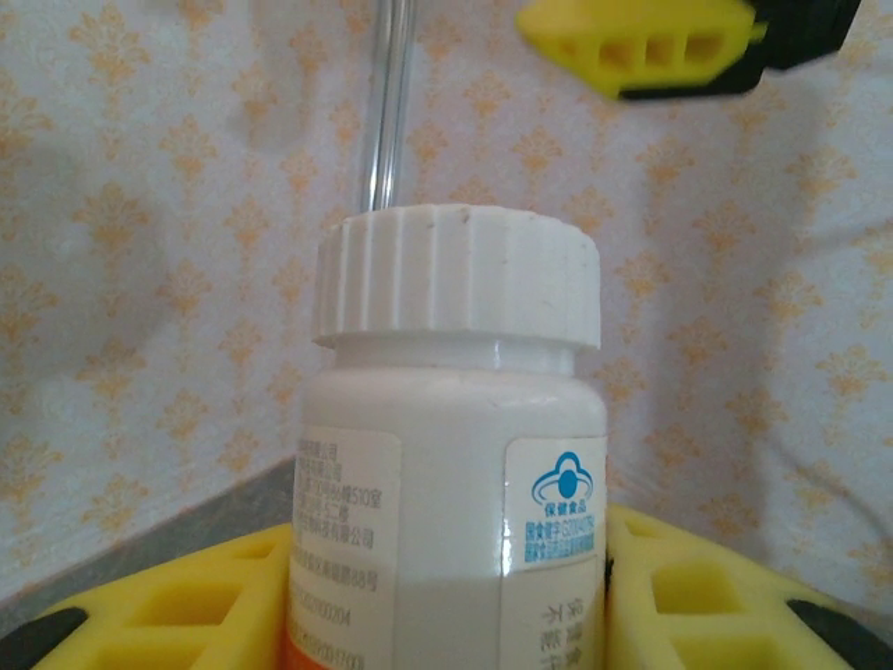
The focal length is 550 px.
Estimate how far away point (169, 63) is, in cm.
44.1
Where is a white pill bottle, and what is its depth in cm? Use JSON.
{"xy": [448, 552], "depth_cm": 5.8}
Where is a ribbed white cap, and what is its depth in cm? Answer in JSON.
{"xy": [423, 268], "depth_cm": 6.3}
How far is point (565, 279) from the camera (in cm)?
6.7
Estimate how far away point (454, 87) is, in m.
0.668
